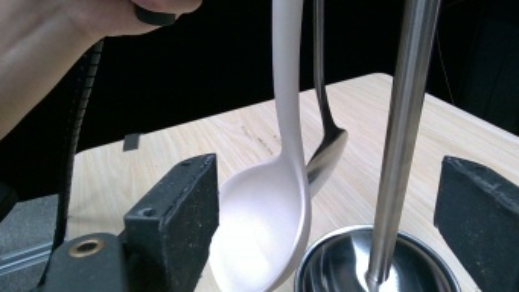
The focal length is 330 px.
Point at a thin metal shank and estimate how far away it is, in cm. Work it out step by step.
Location: (405, 105)
Opposite edges: (389, 122), (418, 126)
Apparent span = √((418 − 389)² + (126 − 122)²) = 29 px
Real span ≈ 1.7 cm
Distance = focal length × real span / apparent span = 330 × 1.7 / 29 = 19.3 cm
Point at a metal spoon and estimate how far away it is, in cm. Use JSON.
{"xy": [320, 166], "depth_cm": 23.7}
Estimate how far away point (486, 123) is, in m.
0.528
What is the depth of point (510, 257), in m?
0.070
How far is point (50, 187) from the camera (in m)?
1.091
